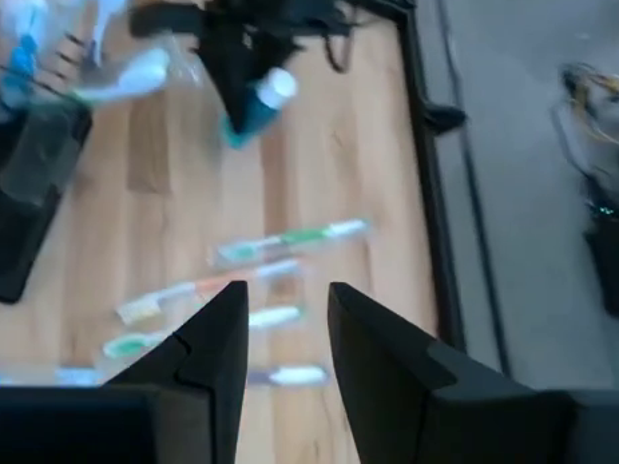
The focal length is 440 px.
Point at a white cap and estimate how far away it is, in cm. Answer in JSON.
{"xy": [278, 87], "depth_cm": 32.6}
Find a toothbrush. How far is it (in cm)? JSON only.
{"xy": [142, 309], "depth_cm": 33.8}
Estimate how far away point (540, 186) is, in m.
2.364
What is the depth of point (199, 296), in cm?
36.9
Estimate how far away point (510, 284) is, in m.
2.044
